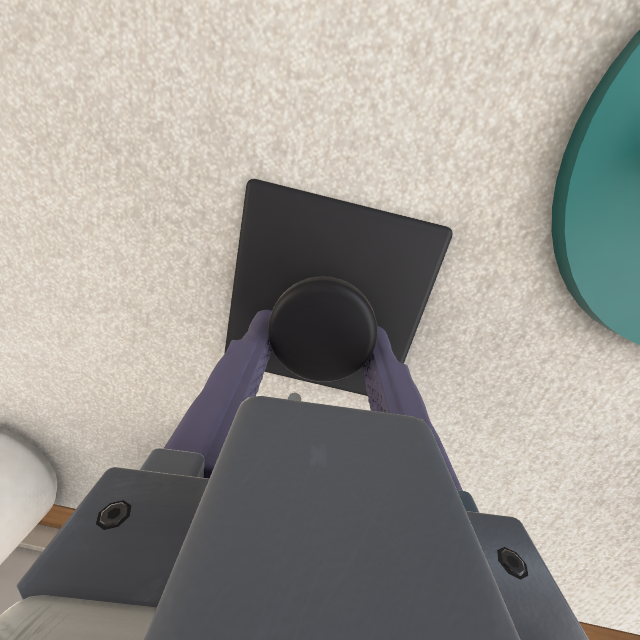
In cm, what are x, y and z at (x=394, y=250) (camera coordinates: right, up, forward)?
(3.9, 3.6, 16.1)

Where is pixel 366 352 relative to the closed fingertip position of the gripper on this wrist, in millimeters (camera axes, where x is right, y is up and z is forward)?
(20, -8, -36)

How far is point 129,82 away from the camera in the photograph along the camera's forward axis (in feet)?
0.477

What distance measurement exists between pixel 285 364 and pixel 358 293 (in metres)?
0.045

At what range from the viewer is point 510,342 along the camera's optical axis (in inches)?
7.06

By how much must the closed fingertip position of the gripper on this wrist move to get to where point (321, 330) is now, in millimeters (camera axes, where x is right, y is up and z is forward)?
(1, 2, -39)

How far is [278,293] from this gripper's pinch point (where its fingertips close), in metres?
0.032

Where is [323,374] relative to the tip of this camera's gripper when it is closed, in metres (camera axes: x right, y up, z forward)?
(0.002, -0.018, -0.031)

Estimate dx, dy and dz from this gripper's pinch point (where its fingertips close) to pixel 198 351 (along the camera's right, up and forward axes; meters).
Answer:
(-0.077, -0.014, 0.027)

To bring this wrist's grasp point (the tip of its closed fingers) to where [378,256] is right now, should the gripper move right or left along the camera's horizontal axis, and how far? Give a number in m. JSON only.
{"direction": "right", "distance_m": 0.031}

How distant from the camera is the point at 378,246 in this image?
0.528 ft

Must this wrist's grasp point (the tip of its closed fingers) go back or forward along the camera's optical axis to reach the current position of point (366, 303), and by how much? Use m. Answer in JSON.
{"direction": "back", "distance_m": 0.042}

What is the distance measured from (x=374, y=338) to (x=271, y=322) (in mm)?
44

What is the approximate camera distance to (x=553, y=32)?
0.129m

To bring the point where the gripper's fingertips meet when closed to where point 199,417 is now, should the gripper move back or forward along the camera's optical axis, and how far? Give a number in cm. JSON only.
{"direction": "back", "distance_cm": 8.3}

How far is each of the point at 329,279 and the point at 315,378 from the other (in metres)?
0.045

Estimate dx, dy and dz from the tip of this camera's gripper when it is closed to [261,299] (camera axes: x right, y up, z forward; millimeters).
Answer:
(-33, 18, 7)

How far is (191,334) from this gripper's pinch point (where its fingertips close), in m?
0.083

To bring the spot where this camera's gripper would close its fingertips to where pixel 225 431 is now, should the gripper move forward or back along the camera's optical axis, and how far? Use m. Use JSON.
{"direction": "back", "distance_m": 0.085}

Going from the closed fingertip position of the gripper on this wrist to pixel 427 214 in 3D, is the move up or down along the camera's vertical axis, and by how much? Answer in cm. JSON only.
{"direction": "up", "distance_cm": 6.1}
